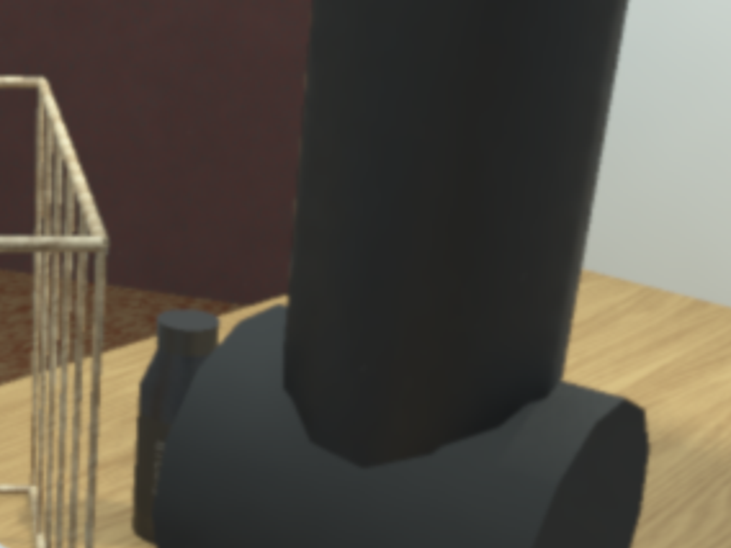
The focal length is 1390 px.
[INFO] viewer distance to the spot at pixel <392, 415>: 0.267 m.
[INFO] less depth (the spot at pixel <68, 225> vs the spot at pixel <418, 510>): The spot at pixel <418, 510>.
[INFO] the spot at pixel <330, 356> depth from viewpoint: 0.270 m.
[INFO] the spot at pixel <541, 461> depth: 0.263 m.
[INFO] camera-to-spot at pixel <523, 124> distance: 0.251 m.
[INFO] 3D dist the spot at pixel <467, 81> to the spot at pixel <541, 461>: 0.070 m.
